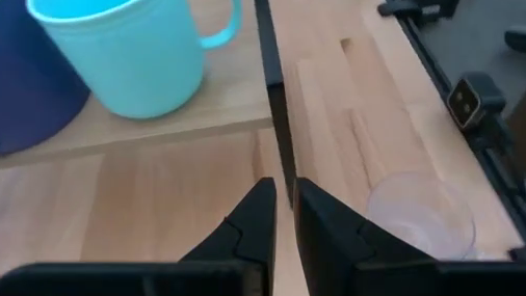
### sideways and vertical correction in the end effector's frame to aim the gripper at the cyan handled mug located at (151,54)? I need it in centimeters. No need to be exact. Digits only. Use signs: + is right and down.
-7, -3

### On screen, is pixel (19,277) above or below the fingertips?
below

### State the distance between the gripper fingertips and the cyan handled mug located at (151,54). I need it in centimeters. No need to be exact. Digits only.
13

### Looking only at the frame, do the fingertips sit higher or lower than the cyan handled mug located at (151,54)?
lower

